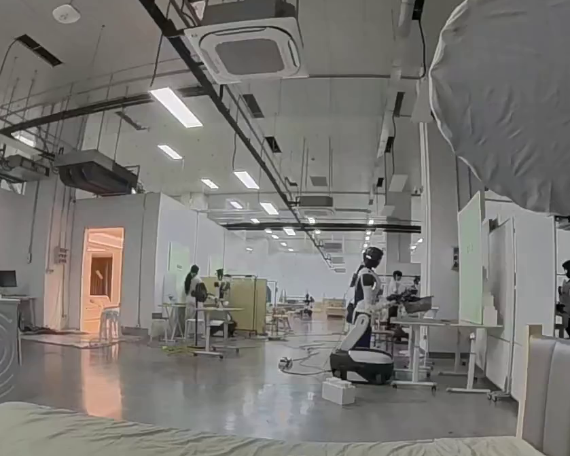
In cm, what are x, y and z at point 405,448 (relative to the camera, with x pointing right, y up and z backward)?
(36.6, -65.3, -98.7)

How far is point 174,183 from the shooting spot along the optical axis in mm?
8549

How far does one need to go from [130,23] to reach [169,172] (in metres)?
3.74

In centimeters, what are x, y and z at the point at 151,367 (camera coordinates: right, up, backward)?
(-173.8, -173.7, -451.6)

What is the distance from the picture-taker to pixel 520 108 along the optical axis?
1.07 meters

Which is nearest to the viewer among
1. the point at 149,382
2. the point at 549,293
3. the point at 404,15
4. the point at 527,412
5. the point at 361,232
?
the point at 527,412

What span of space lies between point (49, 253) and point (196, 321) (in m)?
3.58

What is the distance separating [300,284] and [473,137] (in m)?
6.66

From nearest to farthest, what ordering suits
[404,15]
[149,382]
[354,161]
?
[149,382] → [404,15] → [354,161]

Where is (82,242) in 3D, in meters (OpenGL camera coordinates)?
(-4.319, -0.184, -7.563)

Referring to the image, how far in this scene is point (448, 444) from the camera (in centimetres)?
99.9

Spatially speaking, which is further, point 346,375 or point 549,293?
point 346,375

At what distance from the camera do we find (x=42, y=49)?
5.72 m

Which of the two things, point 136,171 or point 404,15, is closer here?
point 404,15

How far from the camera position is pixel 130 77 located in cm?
669.2

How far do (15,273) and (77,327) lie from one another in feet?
5.81

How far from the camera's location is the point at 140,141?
27.085 feet

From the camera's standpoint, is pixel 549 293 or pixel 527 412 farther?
pixel 549 293

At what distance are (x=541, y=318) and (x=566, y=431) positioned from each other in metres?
2.13

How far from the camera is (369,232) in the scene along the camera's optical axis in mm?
7707

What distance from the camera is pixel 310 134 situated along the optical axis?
8581 mm

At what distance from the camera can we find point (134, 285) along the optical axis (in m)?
7.28

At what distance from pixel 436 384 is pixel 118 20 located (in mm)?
6831
